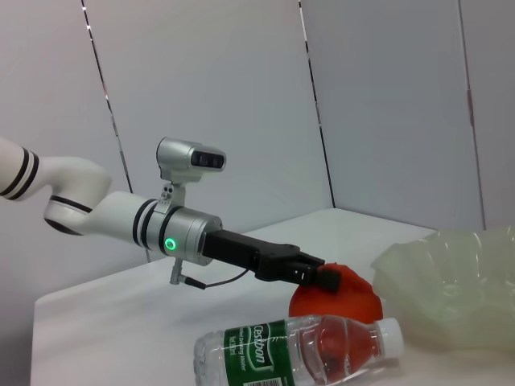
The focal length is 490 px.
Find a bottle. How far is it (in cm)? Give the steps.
Pixel: (314, 350)
Edge pixels: (194, 350), (402, 350)
Apparent span = 402 - 194 = 208 px
True span ≈ 17.1 cm
Distance from the camera = focal length * true span / apparent span = 490 * 17.1 / 208 = 40.3 cm
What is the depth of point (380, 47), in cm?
77.4
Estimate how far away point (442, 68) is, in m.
0.667
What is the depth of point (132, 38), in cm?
84.6
